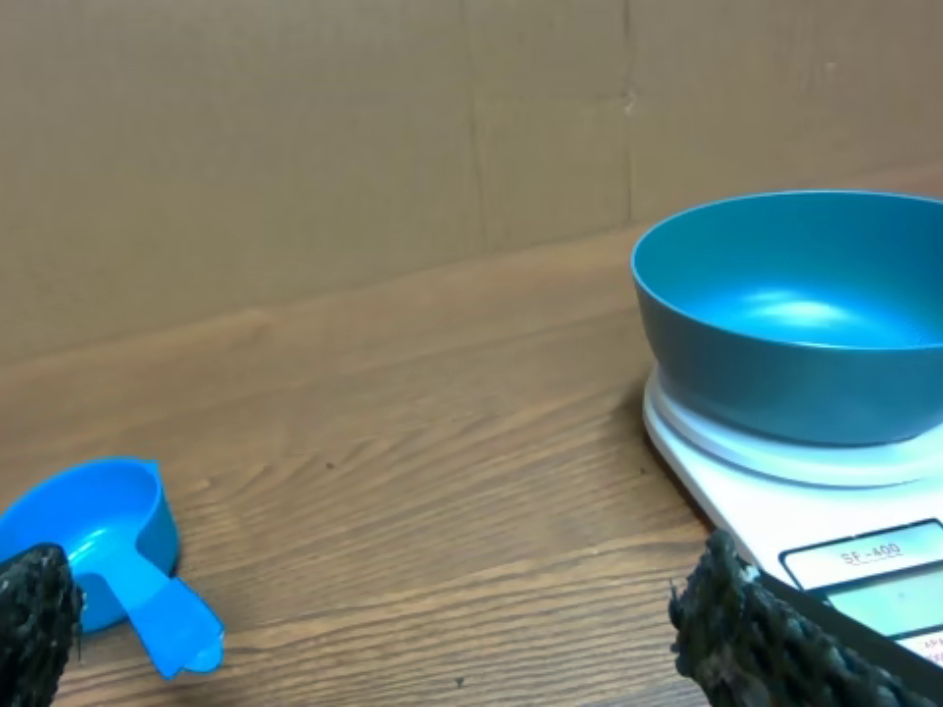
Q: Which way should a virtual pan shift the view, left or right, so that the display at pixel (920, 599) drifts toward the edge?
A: Left
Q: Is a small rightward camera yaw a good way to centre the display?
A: Yes
